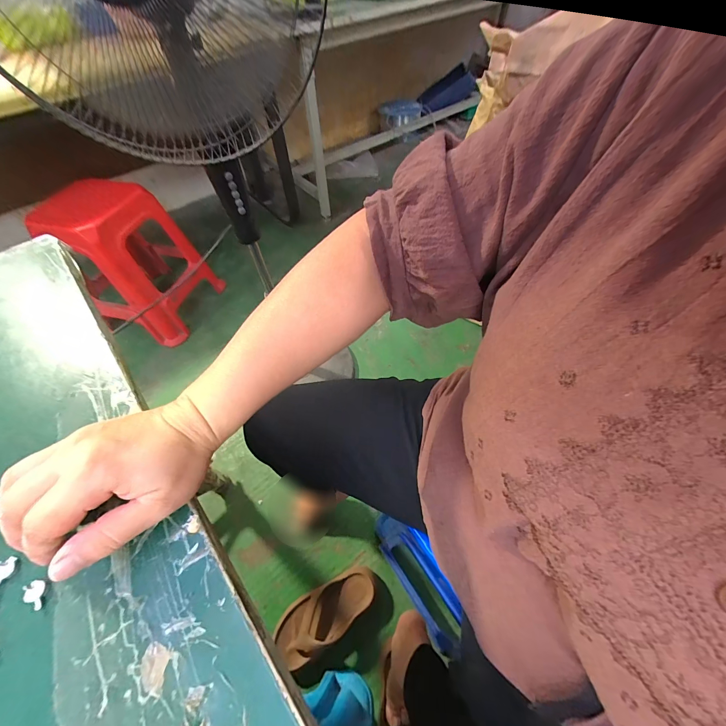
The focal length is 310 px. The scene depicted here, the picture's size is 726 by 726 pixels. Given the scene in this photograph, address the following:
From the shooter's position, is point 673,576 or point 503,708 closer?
point 673,576

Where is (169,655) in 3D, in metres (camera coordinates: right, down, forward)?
(-0.108, 0.164, 0.173)

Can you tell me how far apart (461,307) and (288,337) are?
14.0 centimetres

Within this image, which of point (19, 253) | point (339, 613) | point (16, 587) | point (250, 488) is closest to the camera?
point (16, 587)

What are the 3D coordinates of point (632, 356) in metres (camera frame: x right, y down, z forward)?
(0.115, -0.003, 0.132)

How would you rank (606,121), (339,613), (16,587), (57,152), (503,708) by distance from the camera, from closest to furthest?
(606,121) < (16,587) < (503,708) < (339,613) < (57,152)

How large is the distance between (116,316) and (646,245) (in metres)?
1.434

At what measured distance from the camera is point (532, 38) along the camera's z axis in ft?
2.204

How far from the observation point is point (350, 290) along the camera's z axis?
253 millimetres

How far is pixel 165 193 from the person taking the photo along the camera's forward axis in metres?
1.641

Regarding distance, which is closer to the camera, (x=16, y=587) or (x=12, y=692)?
(x=12, y=692)

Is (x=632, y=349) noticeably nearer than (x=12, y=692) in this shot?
Yes

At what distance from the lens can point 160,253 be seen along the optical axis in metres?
1.351

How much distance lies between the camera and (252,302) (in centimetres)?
134.7

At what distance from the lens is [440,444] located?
0.321 metres

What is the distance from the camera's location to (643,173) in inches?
5.37

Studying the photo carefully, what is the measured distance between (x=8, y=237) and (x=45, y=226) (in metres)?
0.751

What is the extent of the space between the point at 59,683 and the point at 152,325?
1.219m

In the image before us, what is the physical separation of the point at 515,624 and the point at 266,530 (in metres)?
0.781

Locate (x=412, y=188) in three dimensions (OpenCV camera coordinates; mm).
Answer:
(35, -121, 215)

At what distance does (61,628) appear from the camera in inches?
7.19

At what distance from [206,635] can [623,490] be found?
23.0cm

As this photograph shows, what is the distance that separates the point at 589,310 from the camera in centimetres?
14.0
